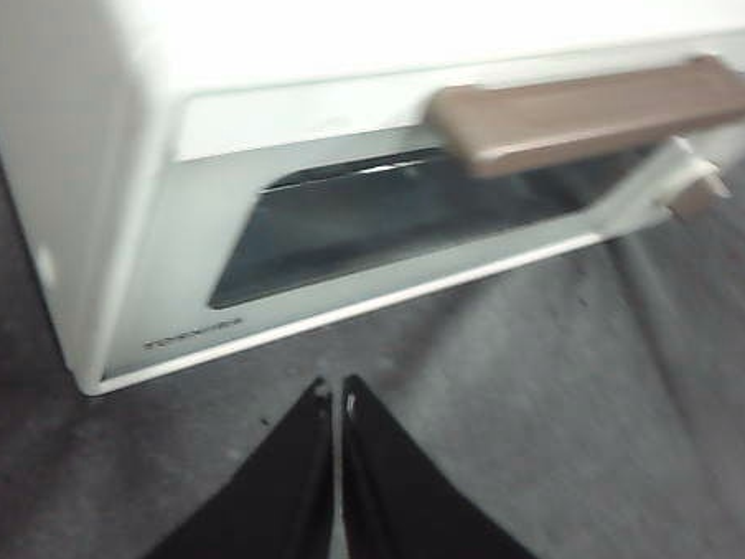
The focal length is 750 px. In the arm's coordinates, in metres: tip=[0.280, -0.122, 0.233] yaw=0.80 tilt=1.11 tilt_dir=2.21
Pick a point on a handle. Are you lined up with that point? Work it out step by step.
Handle: pixel (511, 129)
Spot straight below the gripper: below the picture
Gap right in the picture: about 0.054 m
Gap up in the picture: about 0.097 m
Picture right, in the arm's axes = (cos(yaw), sin(yaw)) = (cos(0.80), sin(0.80)) = (0.697, 0.717)
Picture up, in the arm's axes = (-sin(yaw), cos(yaw)) = (-0.717, 0.697)
Move = gap right * picture right + gap up * picture up = 0.054 * (0.697, 0.717) + 0.097 * (-0.717, 0.697) = (-0.032, 0.106) m
Target = tip + move = (0.280, -0.122) + (-0.032, 0.106) = (0.248, -0.016) m
Distance to move = sqrt((-0.032)^2 + 0.106^2) = 0.111 m
Lined up (within 0.02 m)? 0.111 >= 0.02, so no
